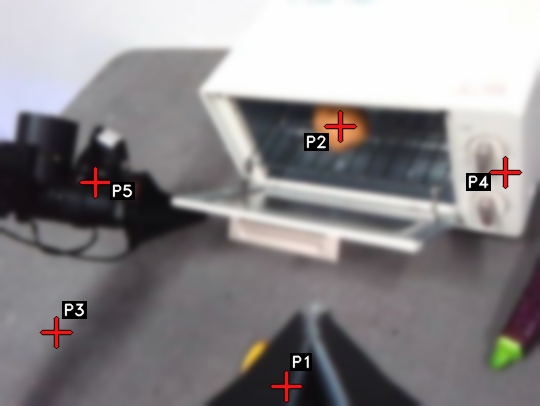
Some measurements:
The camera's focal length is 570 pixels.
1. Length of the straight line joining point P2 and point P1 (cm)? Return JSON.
{"value_cm": 55}
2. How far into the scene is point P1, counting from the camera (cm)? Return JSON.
{"value_cm": 9}
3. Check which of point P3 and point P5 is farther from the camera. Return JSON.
{"value": "point P3"}
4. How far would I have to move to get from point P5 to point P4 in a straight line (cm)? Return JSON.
{"value_cm": 43}
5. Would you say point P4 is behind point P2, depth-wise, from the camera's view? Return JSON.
{"value": false}
